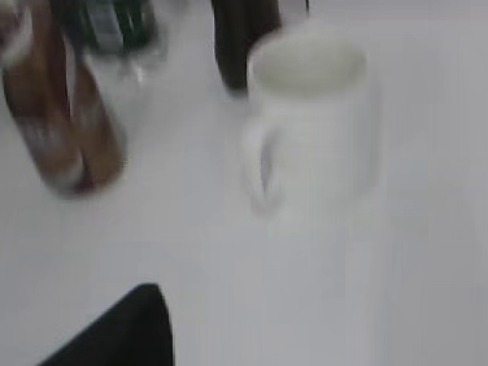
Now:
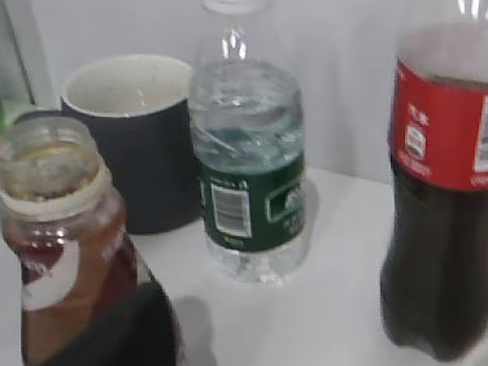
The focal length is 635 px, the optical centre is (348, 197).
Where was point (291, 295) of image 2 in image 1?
[162, 82]
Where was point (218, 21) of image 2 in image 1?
out of view
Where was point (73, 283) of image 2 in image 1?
[29, 36]
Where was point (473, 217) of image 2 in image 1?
out of view
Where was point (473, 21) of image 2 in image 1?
out of view
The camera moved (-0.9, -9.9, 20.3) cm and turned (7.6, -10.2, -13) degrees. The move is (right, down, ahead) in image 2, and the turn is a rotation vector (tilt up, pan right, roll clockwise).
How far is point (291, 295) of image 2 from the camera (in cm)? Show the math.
Match in image 1: (162, 82)
Lens distortion: small
Corrected for the turn = (162, 82) rotated by (-7.6, 10.2, 13) degrees = (301, 145)
Parallax in y = 145 - 295 = -150 px
Pixels from centre = 145 - 197 = -52 px
Depth = (focal length * move down - pixels from centre * move ahead) / parallax = (635 * (-9.9) - (-52) * 20.3) / (-150) = (-6286.5 - (-1055.6)) / (-150) = -5230.9 / (-150) = 34.9 cm
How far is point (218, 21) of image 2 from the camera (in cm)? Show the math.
Match in image 1: out of view, so can't triangulate
Depth by eye ≈ 29.0 cm
